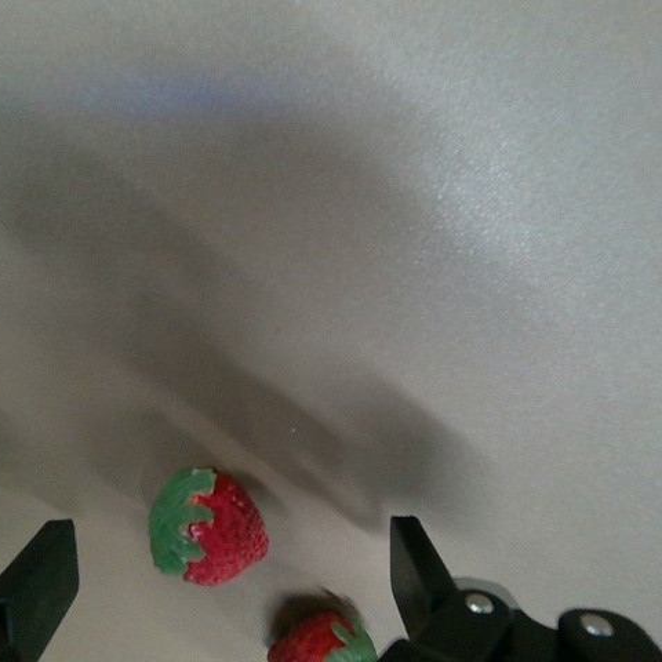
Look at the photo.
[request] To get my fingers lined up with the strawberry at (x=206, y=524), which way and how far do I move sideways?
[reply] 0.3 inches to the left
